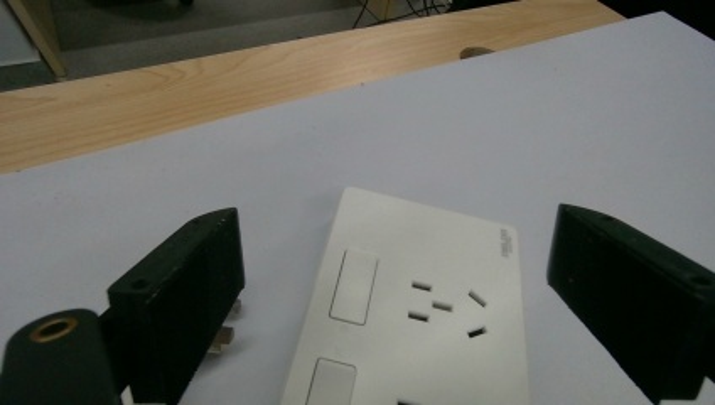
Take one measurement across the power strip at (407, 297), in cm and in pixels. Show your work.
True size: about 8.5 cm
Edges: (312, 297), (520, 297)
Size in pixels = 520 - 312 = 208 px
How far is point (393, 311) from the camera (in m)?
0.140
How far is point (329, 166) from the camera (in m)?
0.212
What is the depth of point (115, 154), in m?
0.197
